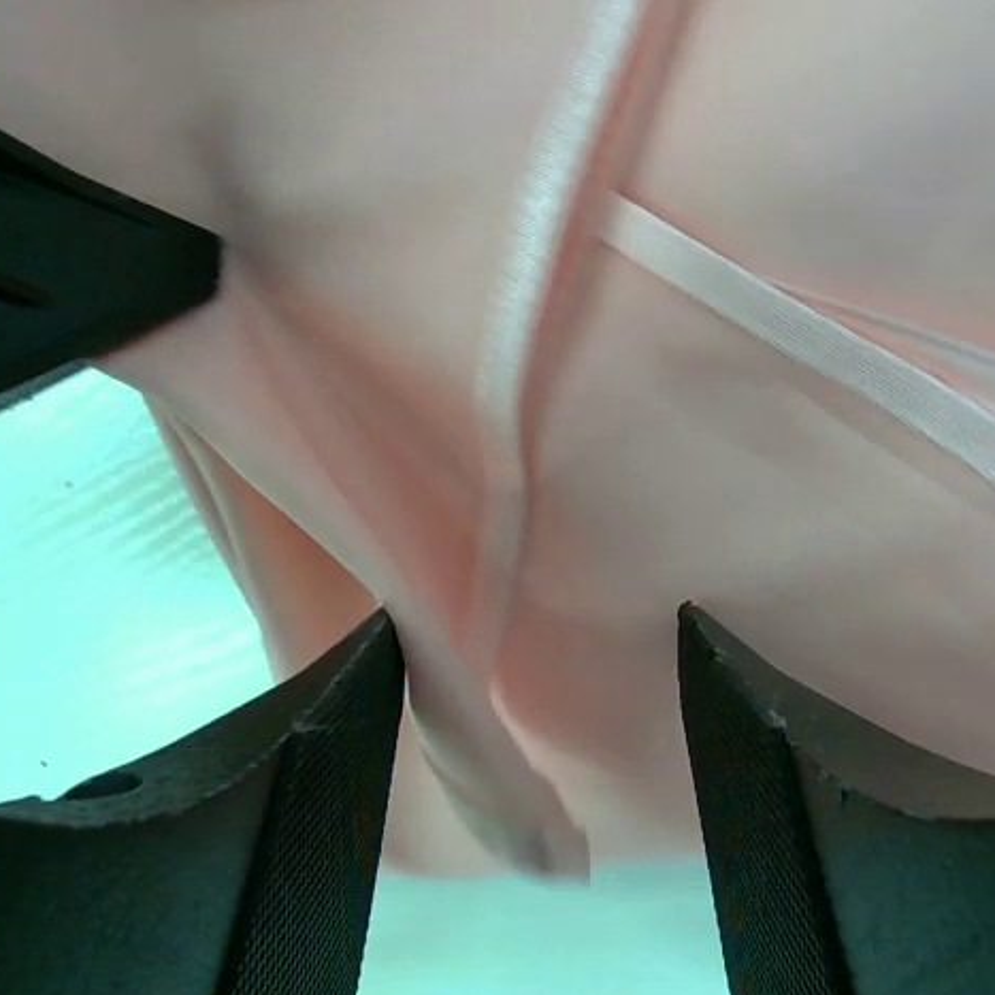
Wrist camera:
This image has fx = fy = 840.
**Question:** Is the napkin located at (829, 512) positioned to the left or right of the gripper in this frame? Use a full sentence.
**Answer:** The side of the gripper that the napkin located at (829, 512) is on is the right.

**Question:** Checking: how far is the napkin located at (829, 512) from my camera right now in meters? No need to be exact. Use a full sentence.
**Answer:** Measured from the camera, the napkin located at (829, 512) is 0.14 meters away.

